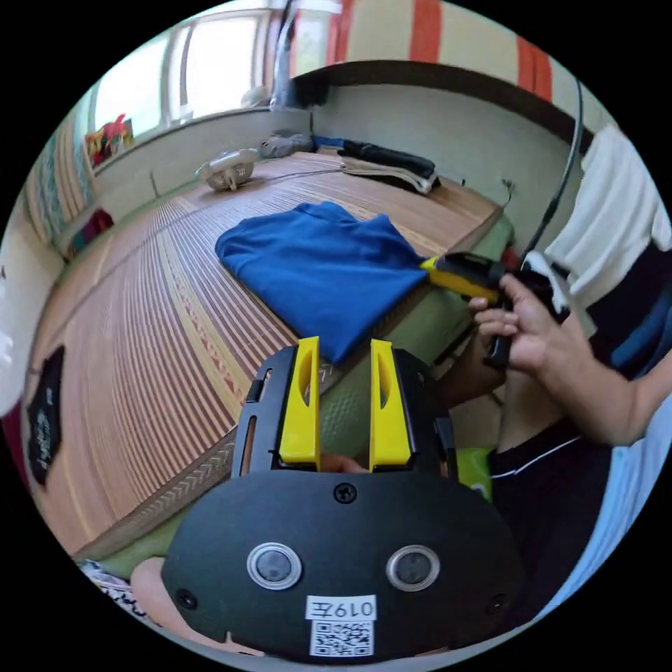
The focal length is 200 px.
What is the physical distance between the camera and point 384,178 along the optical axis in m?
1.032

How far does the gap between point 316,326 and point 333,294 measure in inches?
3.61

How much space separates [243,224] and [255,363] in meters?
0.511

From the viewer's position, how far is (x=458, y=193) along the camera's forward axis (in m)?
1.171

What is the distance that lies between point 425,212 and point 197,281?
101.7cm

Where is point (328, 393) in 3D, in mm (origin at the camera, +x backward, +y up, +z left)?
(-364, -96, 23)

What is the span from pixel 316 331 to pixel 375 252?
29.4cm

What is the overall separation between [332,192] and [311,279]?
2.652 feet

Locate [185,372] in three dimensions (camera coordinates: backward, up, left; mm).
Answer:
(-343, -64, 336)

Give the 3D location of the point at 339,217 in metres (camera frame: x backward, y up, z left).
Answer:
(-0.586, 0.422, 0.002)

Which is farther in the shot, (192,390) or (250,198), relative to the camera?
(250,198)

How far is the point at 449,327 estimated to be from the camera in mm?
509

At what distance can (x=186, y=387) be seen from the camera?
327mm

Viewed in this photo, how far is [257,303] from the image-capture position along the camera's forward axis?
1.461 ft

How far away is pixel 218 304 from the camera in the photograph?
44.2 cm

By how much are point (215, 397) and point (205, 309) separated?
0.793ft

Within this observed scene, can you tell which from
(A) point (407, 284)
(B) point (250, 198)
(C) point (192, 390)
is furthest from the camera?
(B) point (250, 198)

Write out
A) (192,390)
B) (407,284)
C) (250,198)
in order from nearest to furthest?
(192,390) → (407,284) → (250,198)

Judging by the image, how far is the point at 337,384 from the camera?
0.374 meters

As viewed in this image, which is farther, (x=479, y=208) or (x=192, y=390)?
(x=479, y=208)

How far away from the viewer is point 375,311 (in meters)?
0.394

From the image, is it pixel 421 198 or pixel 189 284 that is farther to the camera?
pixel 421 198

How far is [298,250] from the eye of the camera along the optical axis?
491mm
